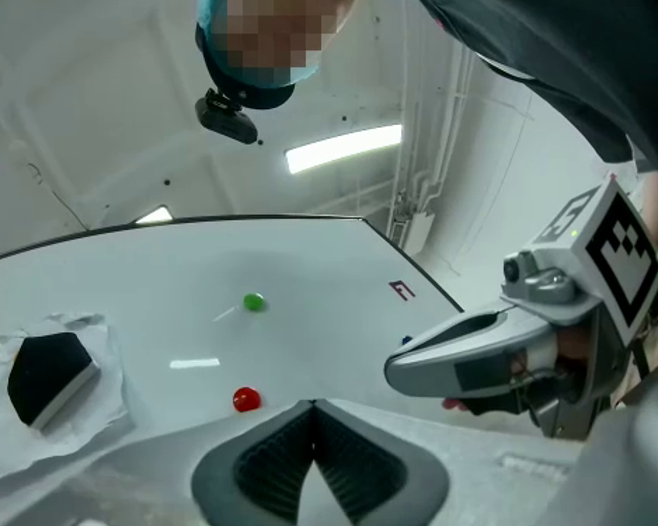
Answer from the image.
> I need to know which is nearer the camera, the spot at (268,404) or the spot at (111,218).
the spot at (268,404)
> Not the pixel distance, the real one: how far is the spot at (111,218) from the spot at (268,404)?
253.0 cm
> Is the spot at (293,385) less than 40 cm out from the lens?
yes
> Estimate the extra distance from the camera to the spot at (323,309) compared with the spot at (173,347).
13.7 cm
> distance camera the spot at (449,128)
212.2 cm
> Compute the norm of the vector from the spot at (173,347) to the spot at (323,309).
22.9 cm
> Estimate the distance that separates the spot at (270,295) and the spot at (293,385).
15.1 cm
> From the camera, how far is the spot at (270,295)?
32.9 cm
